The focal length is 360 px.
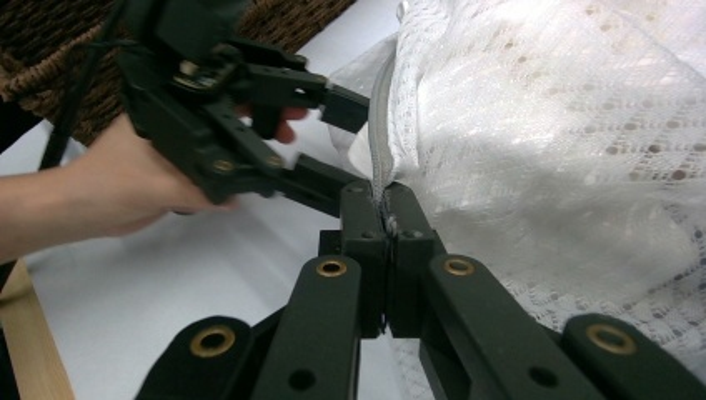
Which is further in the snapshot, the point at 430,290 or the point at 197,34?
the point at 197,34

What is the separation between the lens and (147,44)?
16.2 centimetres

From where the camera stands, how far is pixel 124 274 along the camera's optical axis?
281mm

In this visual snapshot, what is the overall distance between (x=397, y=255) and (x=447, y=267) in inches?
0.45

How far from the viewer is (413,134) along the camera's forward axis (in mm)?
130

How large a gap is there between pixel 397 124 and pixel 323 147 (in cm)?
15.6

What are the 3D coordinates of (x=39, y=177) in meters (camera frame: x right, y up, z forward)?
(-0.178, 0.013, 0.204)

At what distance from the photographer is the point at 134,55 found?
16.6 centimetres

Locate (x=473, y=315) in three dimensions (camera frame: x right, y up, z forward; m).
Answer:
(0.020, -0.019, 0.058)

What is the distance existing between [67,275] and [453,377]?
0.350 meters

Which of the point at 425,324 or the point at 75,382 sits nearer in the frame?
the point at 425,324

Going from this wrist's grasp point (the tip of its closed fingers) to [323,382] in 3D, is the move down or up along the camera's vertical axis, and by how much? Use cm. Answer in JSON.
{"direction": "down", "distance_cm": 1.7}

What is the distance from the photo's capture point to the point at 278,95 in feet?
0.685

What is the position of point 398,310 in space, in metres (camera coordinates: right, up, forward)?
(0.010, -0.025, 0.080)

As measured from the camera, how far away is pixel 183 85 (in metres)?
0.163

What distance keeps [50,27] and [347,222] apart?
0.524m

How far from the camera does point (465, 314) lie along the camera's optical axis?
0.192ft

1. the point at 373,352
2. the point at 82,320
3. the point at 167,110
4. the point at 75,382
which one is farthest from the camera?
the point at 82,320

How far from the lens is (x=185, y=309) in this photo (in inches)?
9.63

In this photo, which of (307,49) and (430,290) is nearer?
(430,290)

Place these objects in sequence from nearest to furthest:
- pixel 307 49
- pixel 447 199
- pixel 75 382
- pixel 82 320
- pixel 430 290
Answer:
pixel 430 290 < pixel 447 199 < pixel 75 382 < pixel 82 320 < pixel 307 49

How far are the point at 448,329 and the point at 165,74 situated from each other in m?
0.163

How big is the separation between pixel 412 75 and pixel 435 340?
11.0 cm

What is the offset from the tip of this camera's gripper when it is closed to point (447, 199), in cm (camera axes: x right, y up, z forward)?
(2.6, 0.7, 2.3)

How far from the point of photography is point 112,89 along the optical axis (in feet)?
0.892

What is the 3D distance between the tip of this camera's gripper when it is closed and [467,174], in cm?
4.1

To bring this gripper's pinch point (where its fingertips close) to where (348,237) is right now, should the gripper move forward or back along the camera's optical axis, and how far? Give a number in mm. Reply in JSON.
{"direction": "back", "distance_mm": 32}
